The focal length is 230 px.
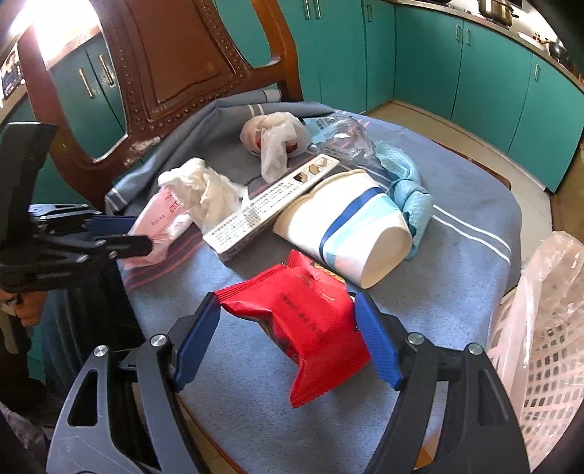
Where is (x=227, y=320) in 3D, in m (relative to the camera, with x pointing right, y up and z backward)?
(-0.046, -0.063, -0.156)

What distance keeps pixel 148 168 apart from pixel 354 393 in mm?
295

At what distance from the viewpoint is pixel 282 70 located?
31.0 cm

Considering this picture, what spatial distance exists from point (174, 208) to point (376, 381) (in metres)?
0.227

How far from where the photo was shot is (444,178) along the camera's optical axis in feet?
0.647

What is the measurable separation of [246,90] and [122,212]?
25.2 cm

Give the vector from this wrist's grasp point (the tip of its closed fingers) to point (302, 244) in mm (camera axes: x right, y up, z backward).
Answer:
(9, 31, -32)

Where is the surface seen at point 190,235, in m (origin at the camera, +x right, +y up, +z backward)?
(-0.100, 0.002, -0.214)

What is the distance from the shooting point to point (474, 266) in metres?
0.136

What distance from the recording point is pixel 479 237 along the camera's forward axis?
0.148m

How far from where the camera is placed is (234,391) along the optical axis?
0.398 feet

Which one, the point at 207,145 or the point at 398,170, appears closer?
the point at 398,170

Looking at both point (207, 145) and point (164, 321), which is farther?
point (207, 145)

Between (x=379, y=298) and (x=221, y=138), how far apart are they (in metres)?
0.289

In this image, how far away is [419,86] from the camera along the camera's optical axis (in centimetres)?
98.4

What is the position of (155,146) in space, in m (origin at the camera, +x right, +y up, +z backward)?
(-0.179, 0.121, -0.245)

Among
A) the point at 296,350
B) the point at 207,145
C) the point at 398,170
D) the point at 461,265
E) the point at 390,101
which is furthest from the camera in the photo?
the point at 390,101

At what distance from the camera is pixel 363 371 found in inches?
4.66

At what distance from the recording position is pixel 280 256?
183 mm

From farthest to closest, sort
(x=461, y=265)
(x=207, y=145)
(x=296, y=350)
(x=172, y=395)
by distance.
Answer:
(x=207, y=145), (x=461, y=265), (x=296, y=350), (x=172, y=395)

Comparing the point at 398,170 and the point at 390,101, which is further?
the point at 390,101

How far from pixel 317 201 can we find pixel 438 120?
4.836 ft

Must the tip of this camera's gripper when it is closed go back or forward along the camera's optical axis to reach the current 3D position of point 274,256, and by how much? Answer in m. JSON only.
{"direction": "forward", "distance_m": 0.055}

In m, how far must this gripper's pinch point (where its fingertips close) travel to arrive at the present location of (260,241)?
0.078

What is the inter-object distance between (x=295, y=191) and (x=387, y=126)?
0.196m

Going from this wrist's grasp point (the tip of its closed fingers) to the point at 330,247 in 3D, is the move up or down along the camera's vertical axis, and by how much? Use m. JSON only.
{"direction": "up", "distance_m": 0.030}

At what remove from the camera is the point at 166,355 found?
0.064 m
